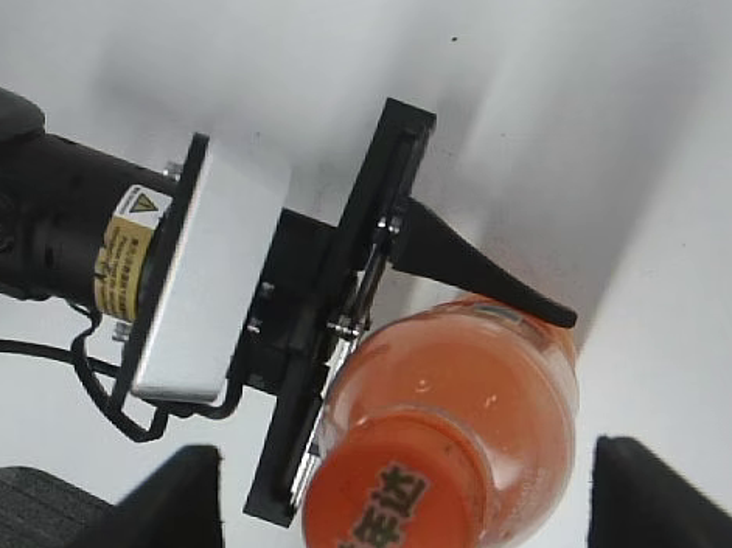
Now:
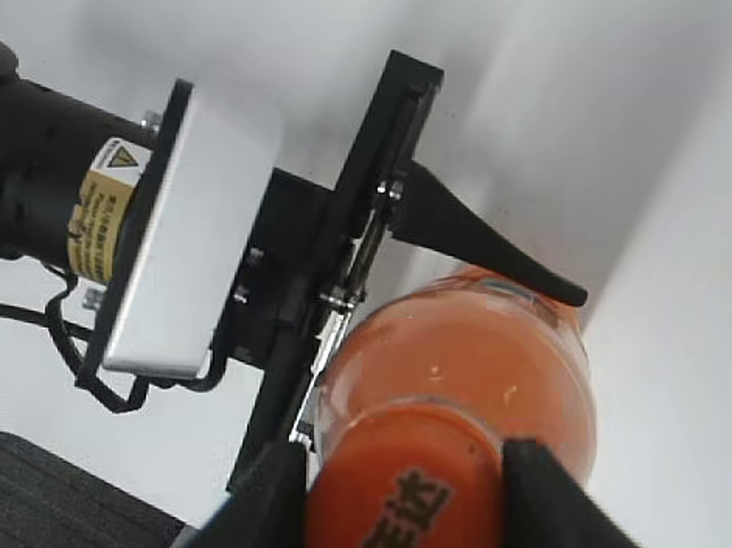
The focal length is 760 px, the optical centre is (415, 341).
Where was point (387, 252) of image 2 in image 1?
[390, 283]
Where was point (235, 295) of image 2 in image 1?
[249, 326]
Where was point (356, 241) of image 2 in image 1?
[359, 273]
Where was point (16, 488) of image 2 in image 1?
[33, 529]
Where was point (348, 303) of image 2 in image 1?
[354, 330]
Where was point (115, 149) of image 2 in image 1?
[136, 196]
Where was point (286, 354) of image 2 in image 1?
[297, 380]
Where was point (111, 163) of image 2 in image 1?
[132, 209]
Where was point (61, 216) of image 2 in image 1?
[87, 258]
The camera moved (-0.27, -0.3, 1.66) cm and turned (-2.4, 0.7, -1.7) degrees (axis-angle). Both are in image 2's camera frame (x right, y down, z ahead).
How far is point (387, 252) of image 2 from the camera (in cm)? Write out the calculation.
Match in image 1: (390, 283)
Lens distortion: small
Corrected for the turn = (390, 283) rotated by (2.4, -0.7, 1.7) degrees = (383, 250)
Parallax in x = 383 − 387 = -4 px, too small to triangulate
Depth by eye ≈ 35.1 cm
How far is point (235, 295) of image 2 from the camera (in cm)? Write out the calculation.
Match in image 1: (249, 326)
Lens distortion: small
Corrected for the turn = (249, 326) rotated by (2.4, -0.7, 1.7) degrees = (240, 289)
Parallax in y = 289 − 295 = -6 px, too small to triangulate
Depth by eye ≈ 22.9 cm
